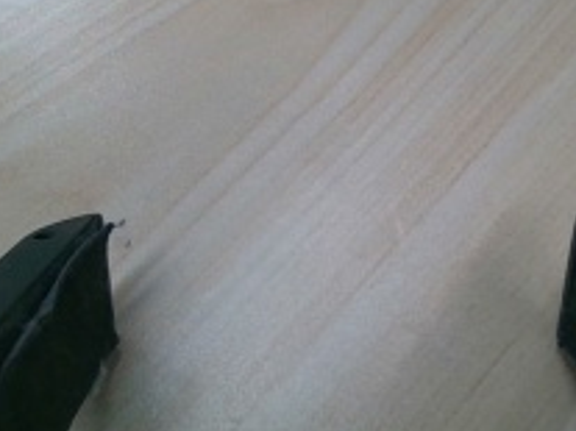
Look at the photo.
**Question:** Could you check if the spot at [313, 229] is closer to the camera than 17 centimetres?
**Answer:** yes

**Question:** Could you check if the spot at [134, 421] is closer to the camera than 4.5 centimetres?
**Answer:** no

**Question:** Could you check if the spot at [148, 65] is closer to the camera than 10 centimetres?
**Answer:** no

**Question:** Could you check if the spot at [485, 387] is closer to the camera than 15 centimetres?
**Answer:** yes

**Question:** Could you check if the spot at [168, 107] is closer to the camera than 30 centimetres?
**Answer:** yes

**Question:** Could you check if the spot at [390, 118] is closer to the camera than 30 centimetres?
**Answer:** yes

